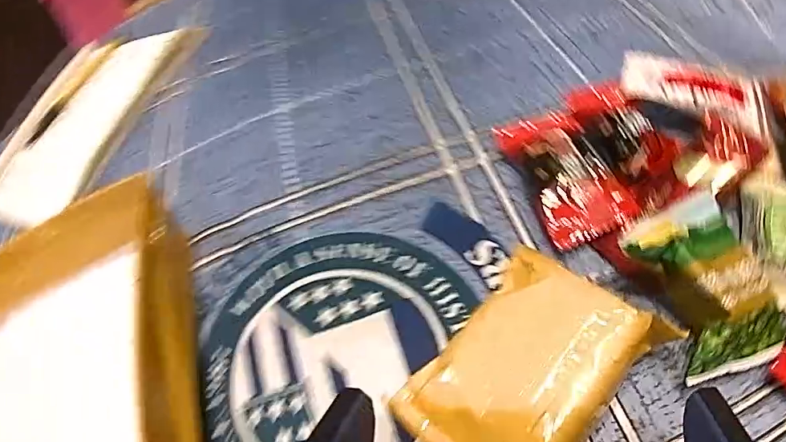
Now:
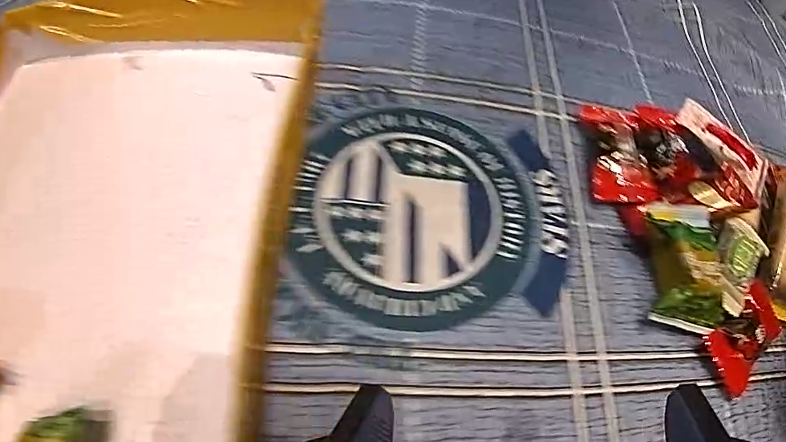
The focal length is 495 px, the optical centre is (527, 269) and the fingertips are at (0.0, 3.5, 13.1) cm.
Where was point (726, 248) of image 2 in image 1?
[755, 228]
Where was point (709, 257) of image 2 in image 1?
[737, 256]
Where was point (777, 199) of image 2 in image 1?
out of view
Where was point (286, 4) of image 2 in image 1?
[122, 196]
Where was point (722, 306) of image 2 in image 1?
[779, 310]
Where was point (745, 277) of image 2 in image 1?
out of view
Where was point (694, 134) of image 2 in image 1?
[652, 97]
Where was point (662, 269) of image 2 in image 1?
[683, 303]
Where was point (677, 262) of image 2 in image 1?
[697, 293]
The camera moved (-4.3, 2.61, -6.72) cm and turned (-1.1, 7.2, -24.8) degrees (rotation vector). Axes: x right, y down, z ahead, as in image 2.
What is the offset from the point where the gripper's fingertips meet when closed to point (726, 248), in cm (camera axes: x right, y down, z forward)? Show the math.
Same point in image 1: (755, 228)
Lens distortion: too large to triangulate
Depth by eye ~ 25.5 cm
Right of the camera ~ 10.9 cm
Down from the camera ~ -1.2 cm
Offset = (right, down, depth) - fingertips = (10.9, -1.2, 25.5) - (0.0, 3.5, 13.1) = (10.9, -4.7, 12.4) cm
Between the fingers? no
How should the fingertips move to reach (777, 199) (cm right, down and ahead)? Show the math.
Same point in image 1: out of view, so can't triangulate
Depth by eye ~ 27.9 cm
Right of the camera ~ 15.6 cm
Down from the camera ~ -4.4 cm
Offset = (right, down, depth) - fingertips = (15.6, -4.4, 27.9) - (0.0, 3.5, 13.1) = (15.6, -7.9, 14.8) cm
Between the fingers? no
